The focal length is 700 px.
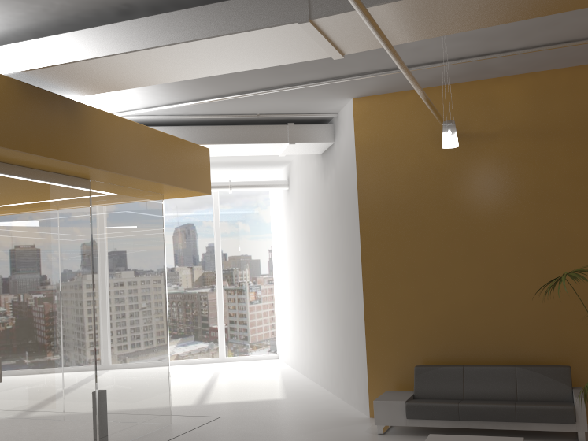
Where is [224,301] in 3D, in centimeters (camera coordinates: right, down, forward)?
(-175, 203, 1747)

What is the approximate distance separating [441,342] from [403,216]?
1.78m

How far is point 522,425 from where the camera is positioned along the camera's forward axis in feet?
26.3

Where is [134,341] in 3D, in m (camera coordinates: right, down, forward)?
(-2.09, 1.58, 9.03)

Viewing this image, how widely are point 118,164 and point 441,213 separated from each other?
432cm

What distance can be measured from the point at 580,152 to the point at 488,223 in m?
1.42

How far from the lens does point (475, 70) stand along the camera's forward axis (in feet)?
29.6

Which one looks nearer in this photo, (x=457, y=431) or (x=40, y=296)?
(x=40, y=296)

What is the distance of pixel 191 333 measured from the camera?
17.2 m

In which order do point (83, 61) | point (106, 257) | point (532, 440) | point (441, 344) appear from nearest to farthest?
point (83, 61) < point (532, 440) < point (106, 257) < point (441, 344)

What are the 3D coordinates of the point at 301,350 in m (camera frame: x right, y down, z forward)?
(0.16, 2.69, 14.44)

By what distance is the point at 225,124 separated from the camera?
11248mm

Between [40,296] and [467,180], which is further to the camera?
[467,180]

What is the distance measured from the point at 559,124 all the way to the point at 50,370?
22.6 ft

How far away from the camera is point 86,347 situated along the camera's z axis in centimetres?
808

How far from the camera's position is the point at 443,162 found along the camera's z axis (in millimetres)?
9563

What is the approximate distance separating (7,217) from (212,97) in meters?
3.53

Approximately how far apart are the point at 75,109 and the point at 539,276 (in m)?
6.02

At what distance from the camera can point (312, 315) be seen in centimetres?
1323

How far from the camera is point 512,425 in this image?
8060mm

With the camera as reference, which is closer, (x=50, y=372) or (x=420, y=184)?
(x=50, y=372)

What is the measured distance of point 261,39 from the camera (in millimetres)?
6036

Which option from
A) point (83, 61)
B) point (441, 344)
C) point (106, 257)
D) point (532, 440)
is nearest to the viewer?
point (83, 61)
